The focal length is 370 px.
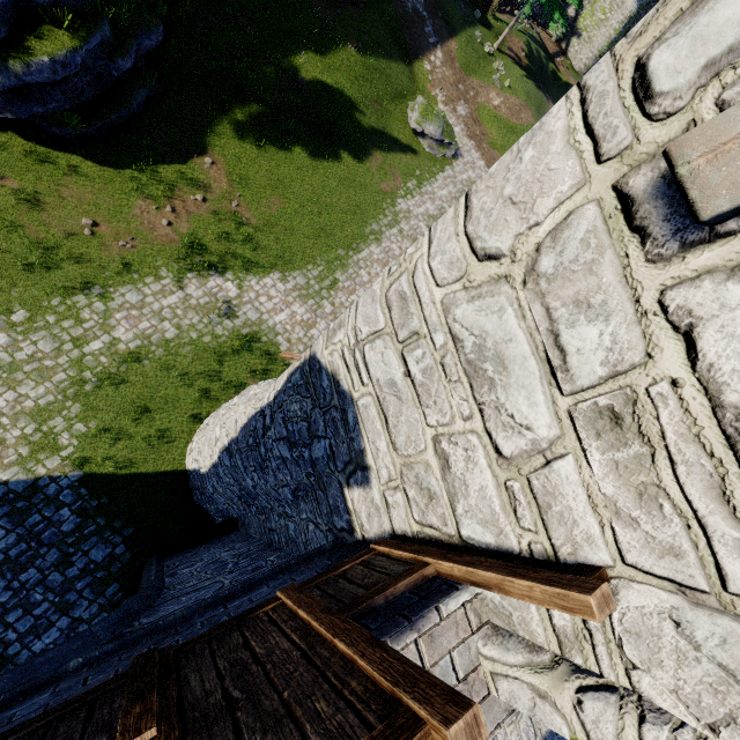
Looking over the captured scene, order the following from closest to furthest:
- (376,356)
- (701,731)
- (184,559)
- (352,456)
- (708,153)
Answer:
1. (708,153)
2. (701,731)
3. (376,356)
4. (352,456)
5. (184,559)

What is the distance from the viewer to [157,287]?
12.9 metres

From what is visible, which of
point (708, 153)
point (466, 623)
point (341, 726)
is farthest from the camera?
point (466, 623)

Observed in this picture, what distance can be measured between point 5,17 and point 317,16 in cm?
1436

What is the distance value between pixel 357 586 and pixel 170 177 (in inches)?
650

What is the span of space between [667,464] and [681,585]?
585 mm

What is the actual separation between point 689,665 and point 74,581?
13069 mm

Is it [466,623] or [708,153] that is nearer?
[708,153]

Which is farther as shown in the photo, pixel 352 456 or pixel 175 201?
pixel 175 201

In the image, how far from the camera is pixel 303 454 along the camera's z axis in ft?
17.6

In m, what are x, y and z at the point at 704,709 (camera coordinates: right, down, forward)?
(1.57, 1.59, 1.73)

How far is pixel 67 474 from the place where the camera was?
1038 cm

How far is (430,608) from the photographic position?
2680 mm

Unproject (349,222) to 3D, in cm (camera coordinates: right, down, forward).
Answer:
(-99, -718, 1802)

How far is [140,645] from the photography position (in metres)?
3.59

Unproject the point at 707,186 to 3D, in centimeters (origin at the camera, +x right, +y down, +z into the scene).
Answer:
(117, -64, 129)

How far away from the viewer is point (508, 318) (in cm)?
227

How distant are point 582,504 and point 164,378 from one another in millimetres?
12918

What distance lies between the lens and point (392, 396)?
3.45m

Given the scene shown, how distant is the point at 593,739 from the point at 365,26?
28.2m

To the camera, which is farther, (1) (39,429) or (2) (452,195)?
(2) (452,195)

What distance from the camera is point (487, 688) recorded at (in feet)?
8.79

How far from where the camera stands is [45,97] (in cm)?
1142
